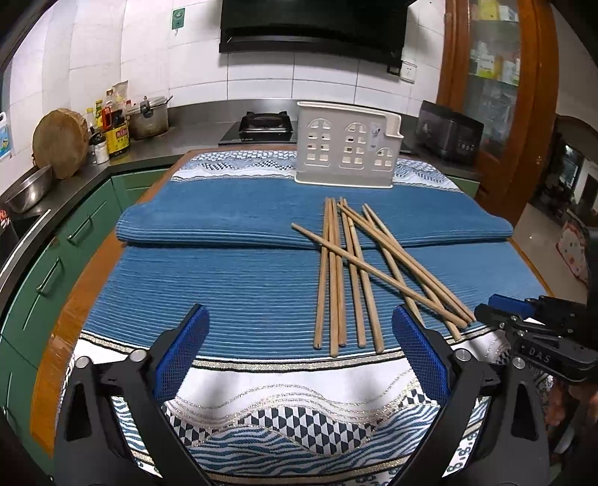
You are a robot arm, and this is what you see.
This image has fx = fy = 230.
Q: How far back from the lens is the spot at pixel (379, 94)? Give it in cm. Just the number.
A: 100.7
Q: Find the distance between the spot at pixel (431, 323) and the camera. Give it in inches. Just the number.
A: 7.9
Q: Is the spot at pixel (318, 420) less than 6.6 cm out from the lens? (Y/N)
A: N
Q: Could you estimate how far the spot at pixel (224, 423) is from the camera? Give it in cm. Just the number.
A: 12.3
